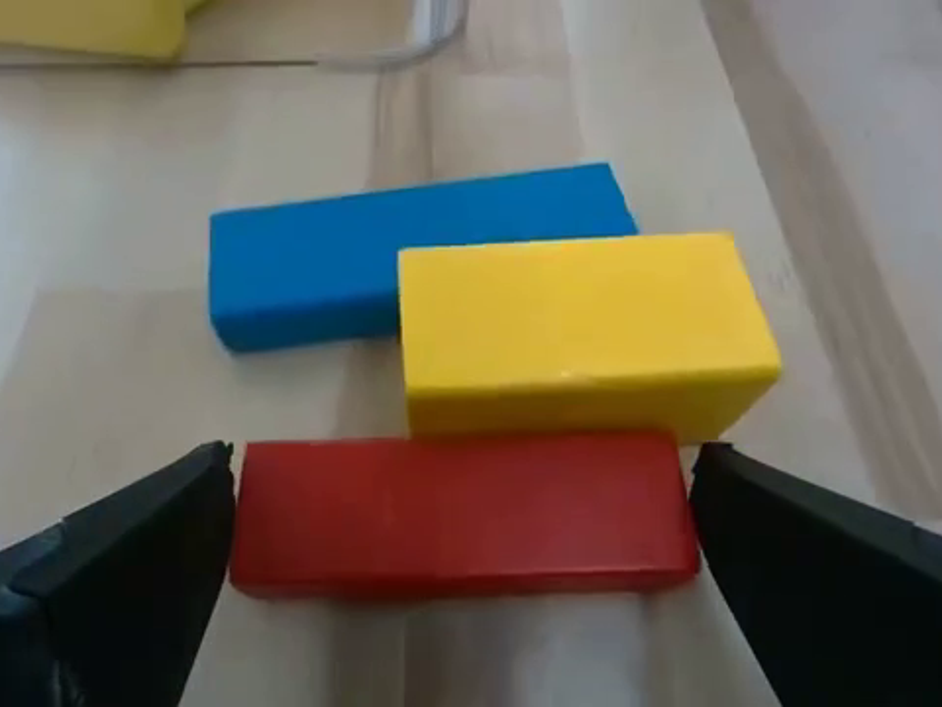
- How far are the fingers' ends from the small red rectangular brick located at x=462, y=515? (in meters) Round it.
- 0.01 meters.
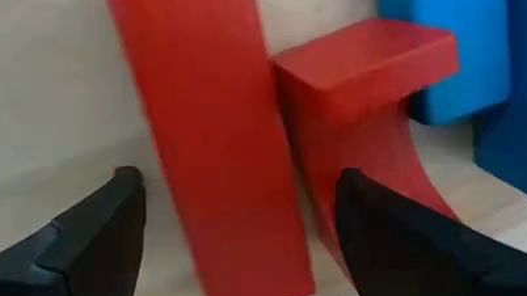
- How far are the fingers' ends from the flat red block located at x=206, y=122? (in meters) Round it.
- 0.03 meters.
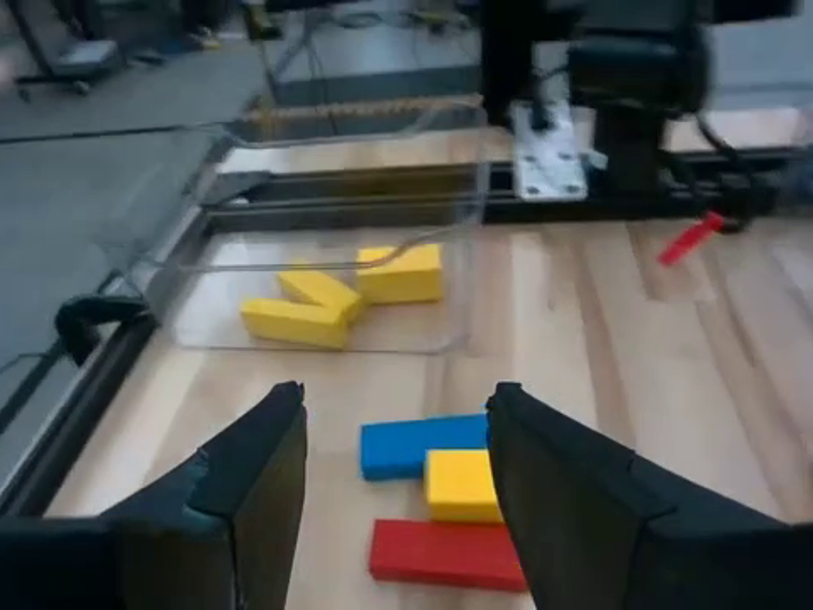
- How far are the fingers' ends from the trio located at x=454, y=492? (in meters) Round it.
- 0.17 meters.
